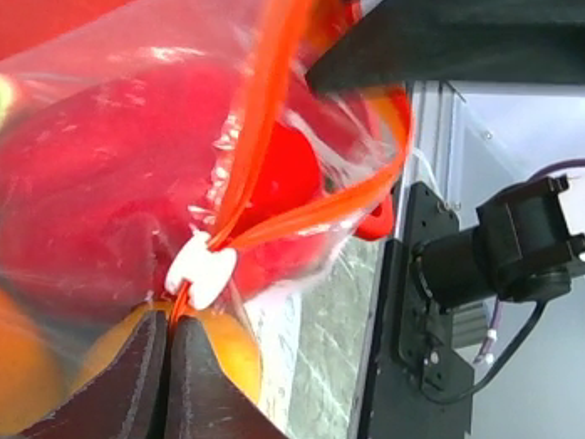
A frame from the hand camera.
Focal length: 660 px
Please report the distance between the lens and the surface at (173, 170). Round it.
16 cm.
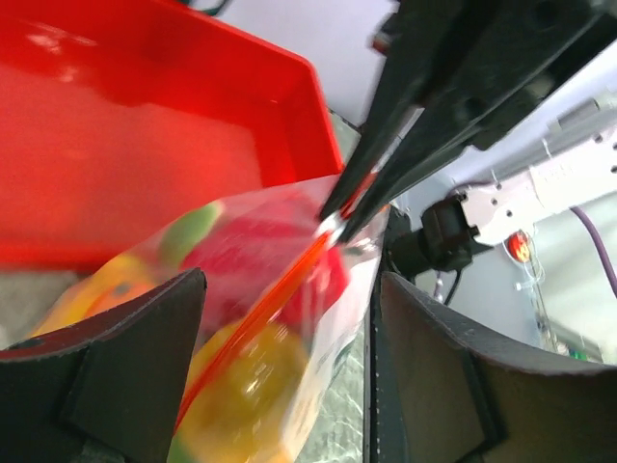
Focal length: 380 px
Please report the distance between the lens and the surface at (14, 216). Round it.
29 cm.
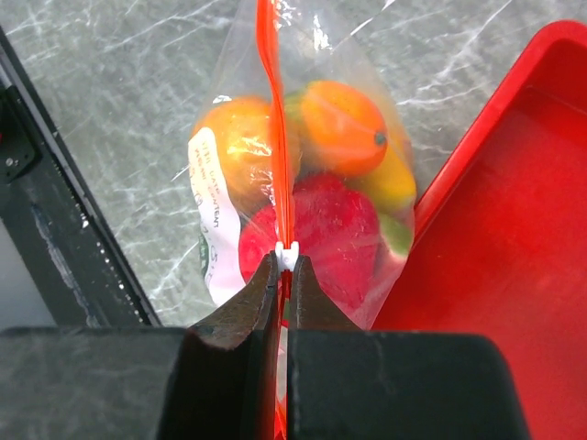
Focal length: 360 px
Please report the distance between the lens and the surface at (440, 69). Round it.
35 cm.
